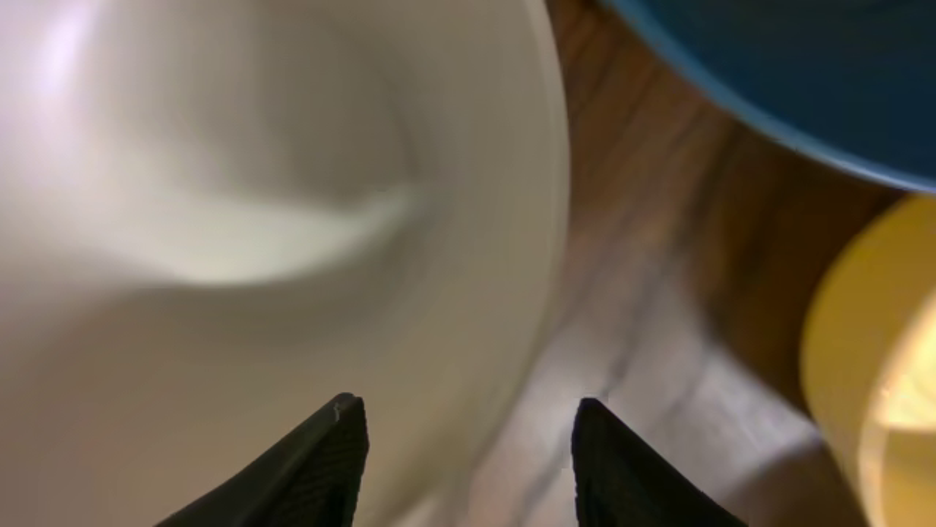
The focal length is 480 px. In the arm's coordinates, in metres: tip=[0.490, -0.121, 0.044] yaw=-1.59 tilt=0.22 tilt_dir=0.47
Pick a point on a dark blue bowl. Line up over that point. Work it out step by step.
Dark blue bowl: pixel (816, 66)
Going straight down, the gripper lands at: (482, 335)
Offset right in the picture ≈ 0.079 m
Offset up in the picture ≈ 0.076 m
Picture right, in the arm's axes = (cos(yaw), sin(yaw)) = (cos(-1.59), sin(-1.59)) = (-0.019, -1.000)
Picture up, in the arm's axes = (-sin(yaw), cos(yaw)) = (1.000, -0.019)
Move = offset right × picture right + offset up × picture up = 0.079 × (-0.019, -1.000) + 0.076 × (1.000, -0.019) = (0.074, -0.080) m
New position = tip + move = (0.490, -0.121) + (0.074, -0.080) = (0.564, -0.201) m
Distance to move = √(0.074² + (-0.080)²) = 0.109 m
Lined up already (within 0.02 m)? 0.109 ≥ 0.02, so no
